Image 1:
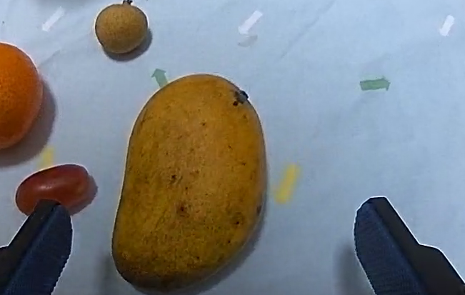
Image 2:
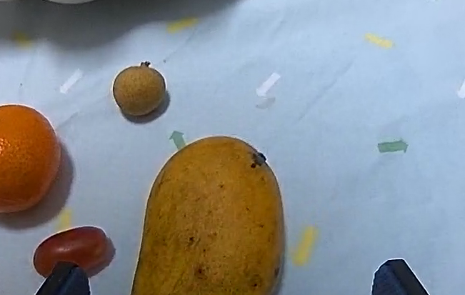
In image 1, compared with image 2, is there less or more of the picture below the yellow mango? More.
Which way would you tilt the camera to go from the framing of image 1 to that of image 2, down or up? Up.
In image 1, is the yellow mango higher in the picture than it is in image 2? Yes.
